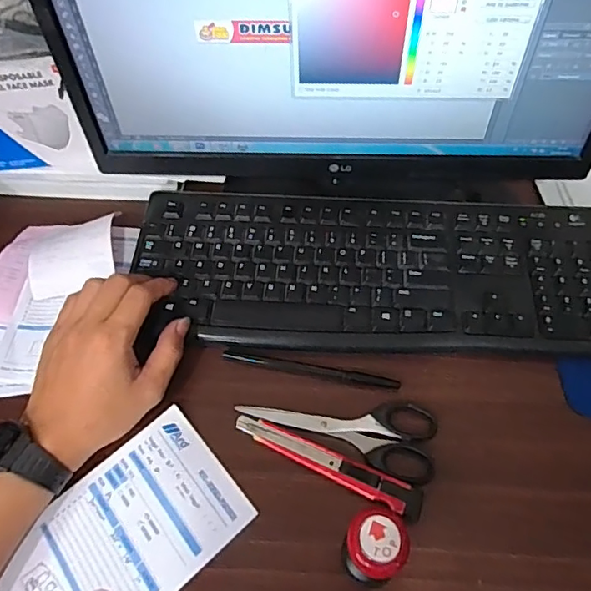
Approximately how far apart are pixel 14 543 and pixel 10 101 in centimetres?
35.0

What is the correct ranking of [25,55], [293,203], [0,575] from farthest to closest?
[293,203]
[25,55]
[0,575]

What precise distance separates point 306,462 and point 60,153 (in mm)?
372

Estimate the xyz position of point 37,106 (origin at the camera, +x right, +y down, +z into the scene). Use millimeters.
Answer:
(-230, -171, 444)

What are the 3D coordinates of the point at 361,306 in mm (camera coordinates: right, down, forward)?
(57, 7, 440)

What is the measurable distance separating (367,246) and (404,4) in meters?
0.207

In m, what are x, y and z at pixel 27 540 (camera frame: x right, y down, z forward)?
(-0.185, 0.166, 0.375)

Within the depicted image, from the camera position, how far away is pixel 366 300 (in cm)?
44.2

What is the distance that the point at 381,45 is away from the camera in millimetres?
349

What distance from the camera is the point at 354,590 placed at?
1.163ft

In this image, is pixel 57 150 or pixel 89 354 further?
pixel 57 150

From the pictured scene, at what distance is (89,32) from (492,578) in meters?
0.470

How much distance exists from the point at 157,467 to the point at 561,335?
0.339 m

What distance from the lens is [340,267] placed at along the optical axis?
0.457 meters

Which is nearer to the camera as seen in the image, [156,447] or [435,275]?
[156,447]

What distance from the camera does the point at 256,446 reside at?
40.2 centimetres

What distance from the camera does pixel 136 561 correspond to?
367mm

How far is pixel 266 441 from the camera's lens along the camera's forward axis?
0.402 metres

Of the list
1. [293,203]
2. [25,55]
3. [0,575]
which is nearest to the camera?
[0,575]

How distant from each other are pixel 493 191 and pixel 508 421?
244 millimetres

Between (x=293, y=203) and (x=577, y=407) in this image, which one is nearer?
(x=577, y=407)

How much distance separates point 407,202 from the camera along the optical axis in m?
0.488

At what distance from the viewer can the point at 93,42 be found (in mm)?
361
